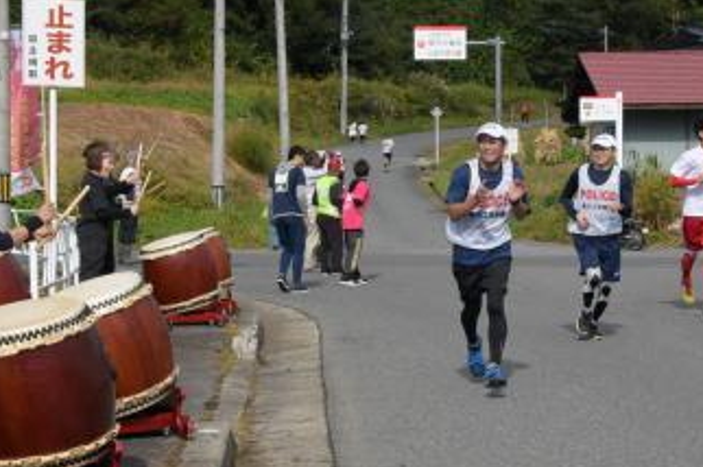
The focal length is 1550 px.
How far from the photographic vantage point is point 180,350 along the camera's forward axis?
42.9 ft

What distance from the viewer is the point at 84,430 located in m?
6.63

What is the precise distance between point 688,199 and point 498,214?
5.61m

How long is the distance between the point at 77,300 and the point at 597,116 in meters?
34.5

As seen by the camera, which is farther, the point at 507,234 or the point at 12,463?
the point at 507,234

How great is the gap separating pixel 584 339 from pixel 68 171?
28.9 meters

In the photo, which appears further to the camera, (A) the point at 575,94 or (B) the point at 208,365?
(A) the point at 575,94

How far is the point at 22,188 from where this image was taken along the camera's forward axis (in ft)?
47.8

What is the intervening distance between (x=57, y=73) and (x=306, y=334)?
3462 millimetres

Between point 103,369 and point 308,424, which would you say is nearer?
point 103,369

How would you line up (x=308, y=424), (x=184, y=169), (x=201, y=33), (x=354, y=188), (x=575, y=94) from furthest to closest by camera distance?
(x=201, y=33), (x=575, y=94), (x=184, y=169), (x=354, y=188), (x=308, y=424)

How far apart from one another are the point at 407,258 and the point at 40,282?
1642 cm

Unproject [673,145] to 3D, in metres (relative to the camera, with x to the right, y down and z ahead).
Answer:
(10.21, -2.80, 49.15)

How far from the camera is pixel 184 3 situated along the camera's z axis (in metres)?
75.1

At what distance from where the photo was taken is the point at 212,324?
14.9 m

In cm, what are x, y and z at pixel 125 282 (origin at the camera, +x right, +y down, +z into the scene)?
(-126, 27, 866)

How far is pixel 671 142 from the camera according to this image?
49.2 m

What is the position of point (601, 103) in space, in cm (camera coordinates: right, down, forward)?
(649, -337, 4026)

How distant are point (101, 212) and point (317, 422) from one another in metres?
3.52

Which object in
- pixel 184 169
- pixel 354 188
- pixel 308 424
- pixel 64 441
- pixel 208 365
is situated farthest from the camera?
pixel 184 169

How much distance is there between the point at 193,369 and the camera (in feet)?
39.0

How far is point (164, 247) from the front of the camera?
1436cm

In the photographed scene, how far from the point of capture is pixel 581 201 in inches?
546
